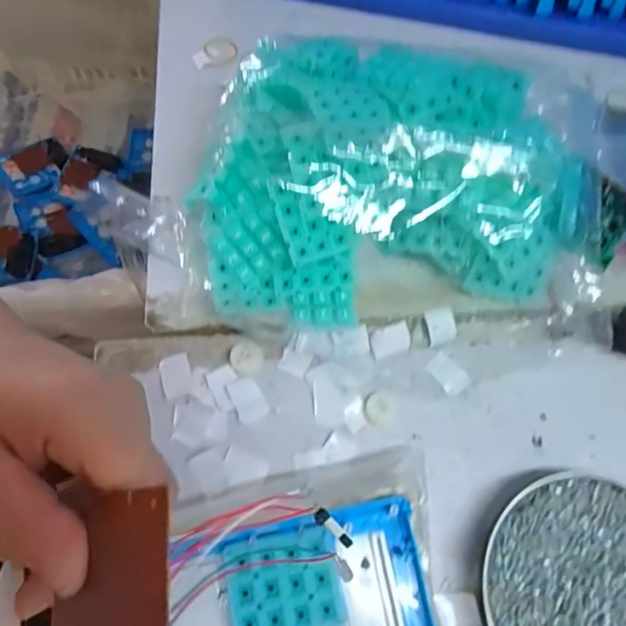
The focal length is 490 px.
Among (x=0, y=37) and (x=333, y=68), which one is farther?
(x=0, y=37)

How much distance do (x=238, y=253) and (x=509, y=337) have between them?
0.205 meters

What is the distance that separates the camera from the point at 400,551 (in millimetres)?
283

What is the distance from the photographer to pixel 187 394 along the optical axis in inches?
13.19

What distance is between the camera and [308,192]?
317mm

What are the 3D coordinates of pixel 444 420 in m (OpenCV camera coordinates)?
(0.092, 0.075, 0.341)

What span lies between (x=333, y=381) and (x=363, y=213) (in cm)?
11.7

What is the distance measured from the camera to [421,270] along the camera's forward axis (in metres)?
0.368

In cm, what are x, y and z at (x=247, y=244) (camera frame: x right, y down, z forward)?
(-4.4, -4.7, 33.1)

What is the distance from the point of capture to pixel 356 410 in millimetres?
337

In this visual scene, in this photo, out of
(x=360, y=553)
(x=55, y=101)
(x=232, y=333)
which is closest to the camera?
(x=360, y=553)

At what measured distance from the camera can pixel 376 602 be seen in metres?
0.274

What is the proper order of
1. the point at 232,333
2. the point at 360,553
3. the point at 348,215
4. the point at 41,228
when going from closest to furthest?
the point at 360,553, the point at 348,215, the point at 232,333, the point at 41,228

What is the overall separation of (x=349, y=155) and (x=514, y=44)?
273 mm

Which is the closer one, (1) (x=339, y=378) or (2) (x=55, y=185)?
(1) (x=339, y=378)

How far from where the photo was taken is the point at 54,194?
3.665 feet

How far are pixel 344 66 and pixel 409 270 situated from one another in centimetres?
15.3

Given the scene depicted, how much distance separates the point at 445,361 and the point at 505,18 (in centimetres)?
33.3

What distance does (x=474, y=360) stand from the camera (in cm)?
35.7

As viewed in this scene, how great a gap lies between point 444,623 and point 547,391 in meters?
0.167

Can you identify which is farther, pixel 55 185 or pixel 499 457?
pixel 55 185

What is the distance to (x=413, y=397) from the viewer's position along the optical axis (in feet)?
1.131

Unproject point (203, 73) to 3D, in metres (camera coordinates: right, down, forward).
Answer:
(-0.099, -0.215, 0.440)
